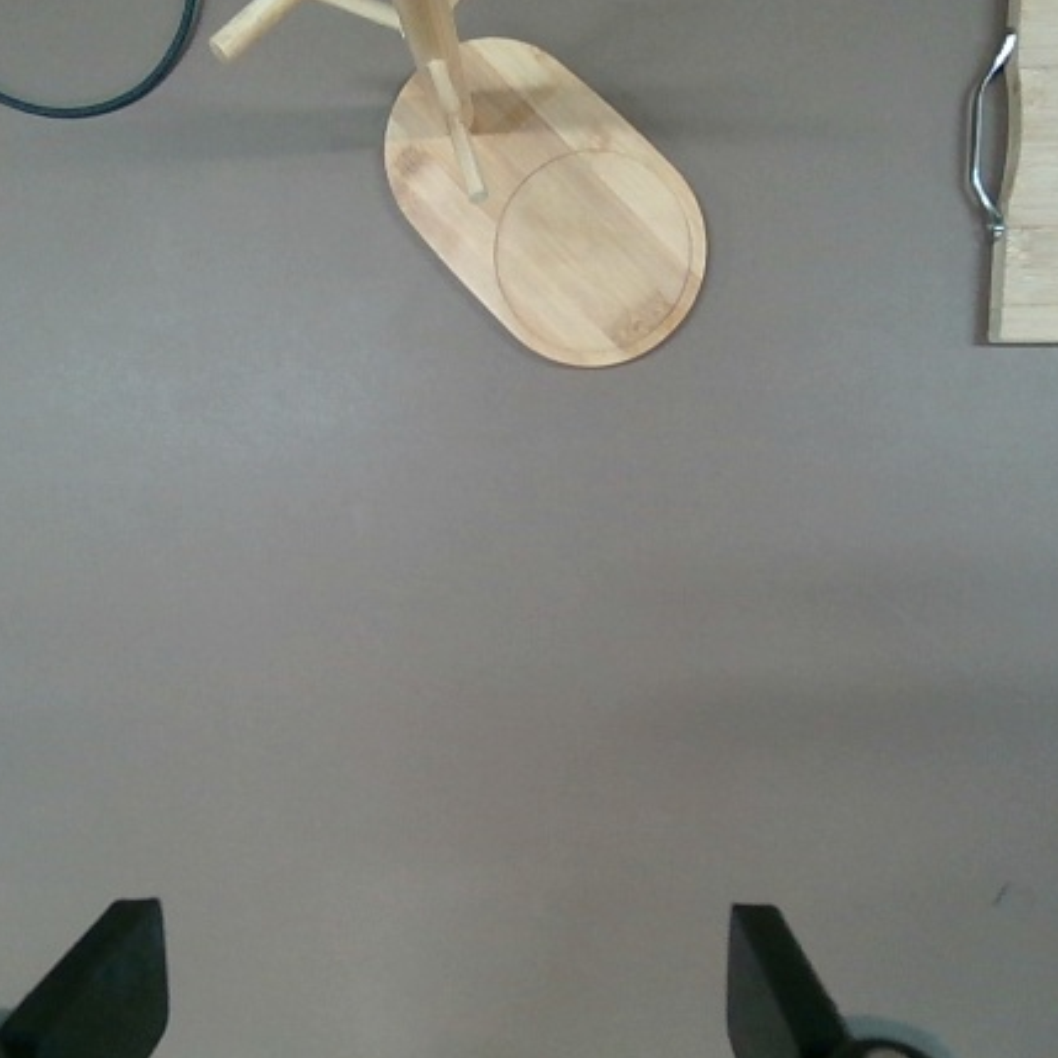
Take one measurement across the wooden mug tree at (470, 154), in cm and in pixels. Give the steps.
Real span ≈ 12.7 cm
Endpoints: (410, 219), (559, 61)
Span in the image = √((559 − 410)² + (219 − 61)²) = 217 px
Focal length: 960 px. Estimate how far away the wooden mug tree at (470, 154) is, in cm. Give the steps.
Distance from the camera = focal length × real span / span in the image = 960 × 12.7 / 217 = 56.2 cm
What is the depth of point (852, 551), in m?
0.61
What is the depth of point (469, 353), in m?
0.60
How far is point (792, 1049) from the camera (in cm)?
11.6
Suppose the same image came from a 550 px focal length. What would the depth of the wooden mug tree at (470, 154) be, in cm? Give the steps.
Distance from the camera = focal length × real span / span in the image = 550 × 12.7 / 217 = 32.2 cm
